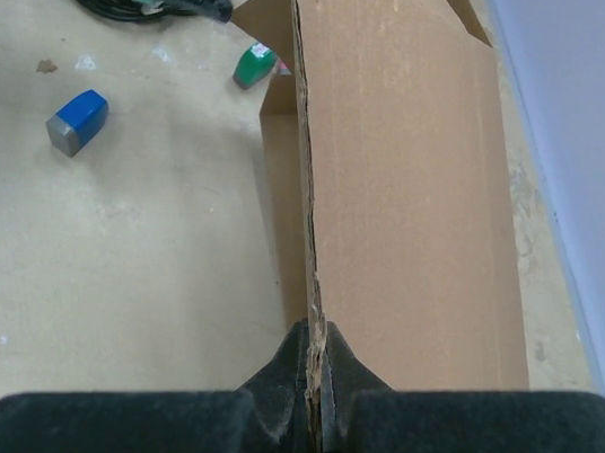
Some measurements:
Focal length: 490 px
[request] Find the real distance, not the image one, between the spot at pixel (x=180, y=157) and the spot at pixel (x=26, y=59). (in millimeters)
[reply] 158 mm
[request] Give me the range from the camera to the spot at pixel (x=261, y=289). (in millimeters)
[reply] 470 mm
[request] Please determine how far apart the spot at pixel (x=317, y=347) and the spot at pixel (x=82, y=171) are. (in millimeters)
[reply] 389 mm
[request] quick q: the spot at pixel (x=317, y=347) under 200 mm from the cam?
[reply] yep
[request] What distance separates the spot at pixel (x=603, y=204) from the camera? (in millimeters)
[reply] 589 mm
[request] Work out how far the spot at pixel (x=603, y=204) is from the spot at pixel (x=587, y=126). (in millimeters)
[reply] 100 mm
